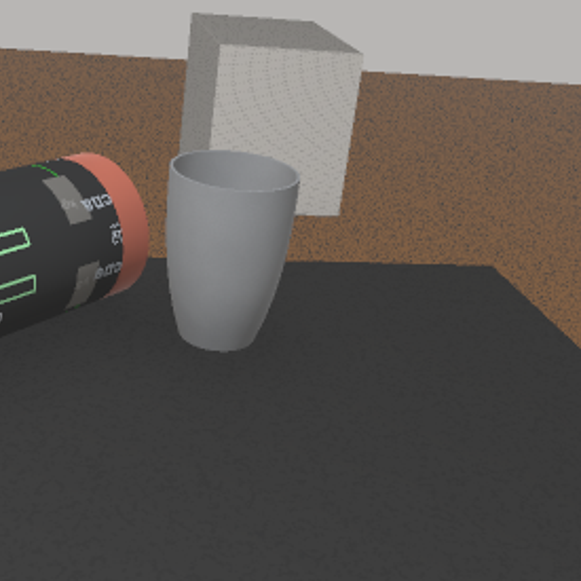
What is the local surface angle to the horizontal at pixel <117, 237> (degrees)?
75 deg.
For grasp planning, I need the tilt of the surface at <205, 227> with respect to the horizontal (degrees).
88 deg.
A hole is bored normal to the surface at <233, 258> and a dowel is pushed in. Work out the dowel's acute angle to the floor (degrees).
4 deg.
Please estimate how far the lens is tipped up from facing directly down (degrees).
66 deg.
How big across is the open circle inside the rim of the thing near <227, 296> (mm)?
47 millimetres.
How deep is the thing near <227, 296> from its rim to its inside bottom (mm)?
67 millimetres.
